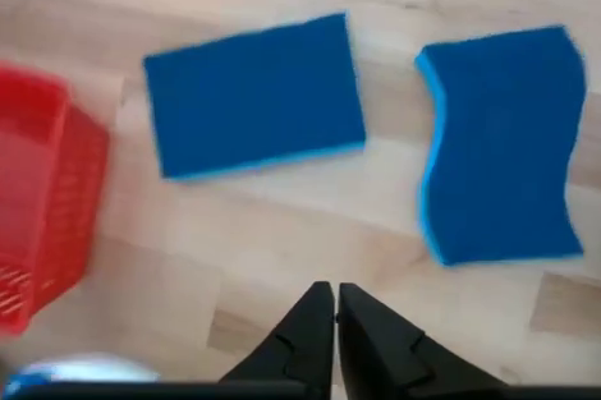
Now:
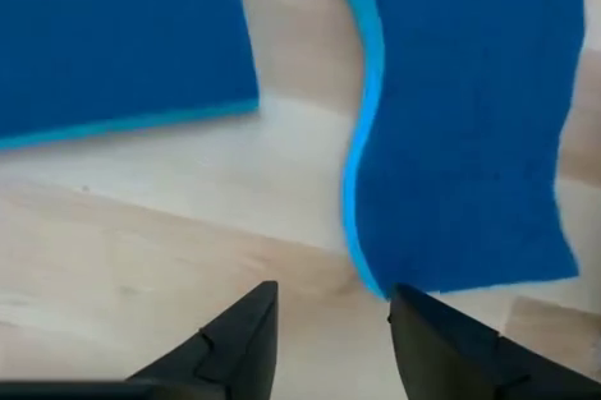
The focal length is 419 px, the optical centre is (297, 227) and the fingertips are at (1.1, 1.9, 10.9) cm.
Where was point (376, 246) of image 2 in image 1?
[440, 231]
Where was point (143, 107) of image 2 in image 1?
[302, 147]
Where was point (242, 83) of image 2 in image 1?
[357, 132]
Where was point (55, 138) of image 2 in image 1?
[254, 165]
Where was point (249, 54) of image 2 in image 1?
[362, 115]
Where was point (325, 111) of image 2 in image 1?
[407, 146]
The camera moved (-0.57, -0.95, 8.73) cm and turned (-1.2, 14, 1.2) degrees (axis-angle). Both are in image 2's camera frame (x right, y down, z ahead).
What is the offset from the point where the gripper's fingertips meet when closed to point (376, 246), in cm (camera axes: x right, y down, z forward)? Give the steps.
Same point in image 1: (440, 231)
Lens distortion: small
With the camera's turn undone = (440, 231) rotated by (1.2, -14, -1.2) degrees = (332, 220)
Disparity in x = 332 - 376 = -44 px
Pixels from centre = 332 - 297 = 35 px
Depth = (focal length × move right - pixels from centre × move ahead) / disparity = (419 × (-0.57) - 35 × 8.73) / (-44) = (-238.83 - 305.55) / (-44) = -544.38 / (-44) = 12.4 cm
Right of the camera = (x - centre x) × depth / focal length = (376 - 297) × 12.4 / 419 = 2.3 cm
Down from the camera = (y - centre y) × depth / focal length = (246 - 227) × 12.4 / 419 = 0.6 cm
Offset = (right, down, depth) - fingertips = (2.3, 0.6, 12.4) - (1.1, 1.9, 10.9) = (1.2, -1.3, 1.5) cm
Between the fingers? no
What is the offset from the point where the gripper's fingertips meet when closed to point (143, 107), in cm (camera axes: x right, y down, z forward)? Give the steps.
Same point in image 1: (302, 147)
Lens distortion: small
With the camera's turn undone = (302, 147) rotated by (1.2, -14, -1.2) degrees = (196, 136)
Disparity in x = 196 - 143 = 53 px
Pixels from centre = 196 - 297 = -101 px
Depth = (focal length × move right - pixels from centre × move ahead) / disparity = (419 × (-0.57) - (-101) × 8.73) / 53 = (-238.83 - (-881.73)) / 53 = 642.9 / 53 = 12.1 cm
Right of the camera = (x - centre x) × depth / focal length = (143 - 297) × 12.1 / 419 = -4.4 cm
Down from the camera = (y - centre y) × depth / focal length = (107 - 227) × 12.1 / 419 = -3.5 cm
Offset = (right, down, depth) - fingertips = (-4.4, -3.5, 12.1) - (1.1, 1.9, 10.9) = (-5.5, -5.4, 1.2) cm
Between the fingers? no
